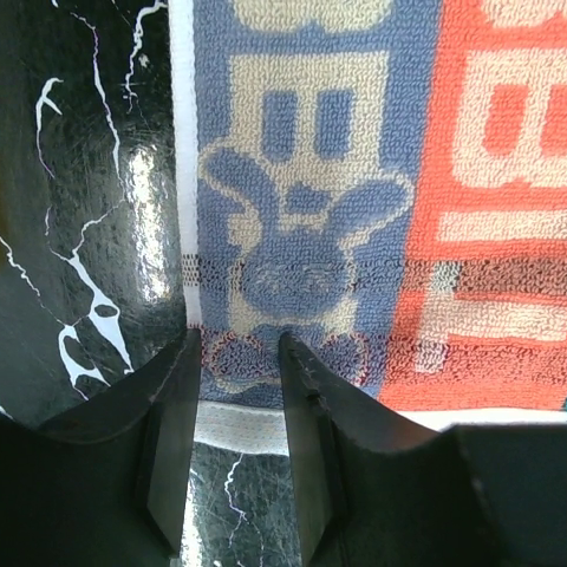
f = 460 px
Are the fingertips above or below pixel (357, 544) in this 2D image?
Above

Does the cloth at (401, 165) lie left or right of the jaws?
Right

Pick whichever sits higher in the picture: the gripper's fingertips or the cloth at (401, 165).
The cloth at (401, 165)

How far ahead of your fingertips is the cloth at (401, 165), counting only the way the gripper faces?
2.5 centimeters

